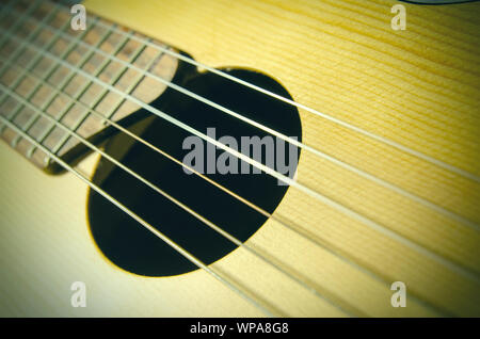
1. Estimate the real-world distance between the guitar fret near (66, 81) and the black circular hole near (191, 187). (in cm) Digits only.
6.5
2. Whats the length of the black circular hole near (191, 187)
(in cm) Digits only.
9.8
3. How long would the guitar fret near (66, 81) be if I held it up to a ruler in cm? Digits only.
5.4
